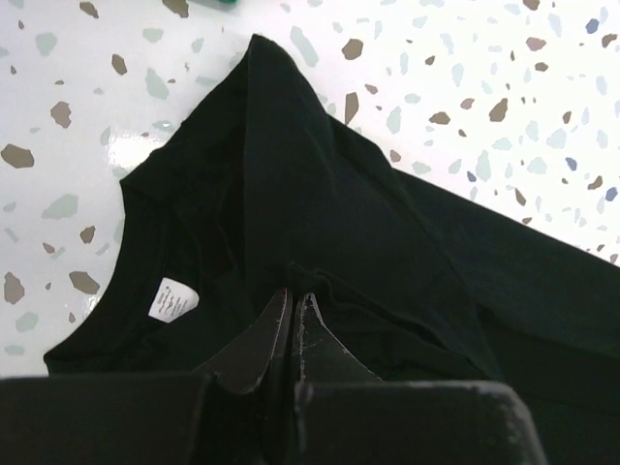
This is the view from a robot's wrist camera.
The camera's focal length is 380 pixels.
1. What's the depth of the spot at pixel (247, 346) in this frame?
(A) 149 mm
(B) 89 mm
B
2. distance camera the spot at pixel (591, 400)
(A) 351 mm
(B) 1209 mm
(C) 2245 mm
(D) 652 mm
A
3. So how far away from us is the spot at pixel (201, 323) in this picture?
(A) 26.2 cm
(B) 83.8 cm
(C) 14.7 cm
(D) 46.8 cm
A
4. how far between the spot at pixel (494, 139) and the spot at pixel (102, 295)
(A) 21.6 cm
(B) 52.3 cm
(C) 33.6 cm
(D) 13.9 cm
C
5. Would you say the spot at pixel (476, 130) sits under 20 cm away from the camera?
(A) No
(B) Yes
A
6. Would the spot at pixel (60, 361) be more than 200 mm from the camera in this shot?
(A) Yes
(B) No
A
